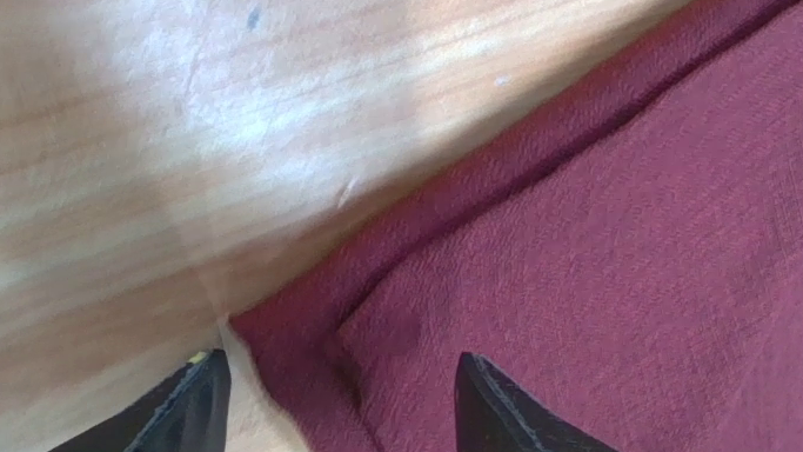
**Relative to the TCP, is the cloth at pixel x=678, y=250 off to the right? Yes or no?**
yes

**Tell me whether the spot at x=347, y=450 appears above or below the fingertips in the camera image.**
below

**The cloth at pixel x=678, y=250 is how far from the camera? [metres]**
0.206

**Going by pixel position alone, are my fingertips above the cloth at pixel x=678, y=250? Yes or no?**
no

